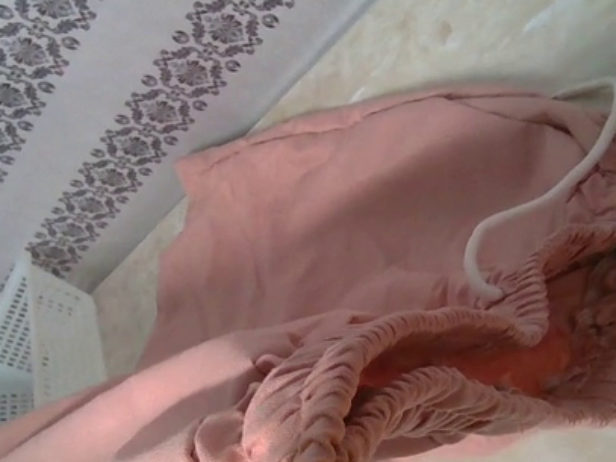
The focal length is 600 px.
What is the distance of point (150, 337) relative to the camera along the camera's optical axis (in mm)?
640

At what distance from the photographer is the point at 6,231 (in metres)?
0.742

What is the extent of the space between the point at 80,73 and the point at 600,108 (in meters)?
0.452

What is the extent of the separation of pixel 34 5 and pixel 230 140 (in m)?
0.227

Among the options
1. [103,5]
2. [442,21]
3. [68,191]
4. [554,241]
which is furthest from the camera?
[68,191]

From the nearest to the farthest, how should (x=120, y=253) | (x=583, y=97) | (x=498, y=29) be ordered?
(x=583, y=97) → (x=498, y=29) → (x=120, y=253)

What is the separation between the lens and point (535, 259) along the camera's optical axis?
0.223m

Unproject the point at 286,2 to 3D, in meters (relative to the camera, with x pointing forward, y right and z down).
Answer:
(0.534, -0.019, -0.197)

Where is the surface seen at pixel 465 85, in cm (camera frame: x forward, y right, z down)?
(38.8, 10.0, -9.2)

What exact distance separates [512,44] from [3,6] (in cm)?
40.5

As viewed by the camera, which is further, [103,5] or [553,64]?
[103,5]

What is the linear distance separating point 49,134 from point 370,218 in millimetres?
393

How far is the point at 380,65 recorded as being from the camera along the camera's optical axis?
18.62 inches

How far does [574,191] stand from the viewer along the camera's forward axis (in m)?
0.252

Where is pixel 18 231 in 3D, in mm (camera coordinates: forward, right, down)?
(745, -363, 1)

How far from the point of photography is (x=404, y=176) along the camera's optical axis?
1.253 ft

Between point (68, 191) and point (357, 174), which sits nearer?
point (357, 174)

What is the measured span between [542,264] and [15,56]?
50.5cm

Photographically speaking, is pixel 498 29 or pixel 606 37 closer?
pixel 606 37

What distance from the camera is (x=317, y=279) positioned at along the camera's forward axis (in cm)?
42.1

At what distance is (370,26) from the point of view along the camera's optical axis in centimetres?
49.9

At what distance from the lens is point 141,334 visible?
68.0 centimetres

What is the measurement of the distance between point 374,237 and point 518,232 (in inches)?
5.90
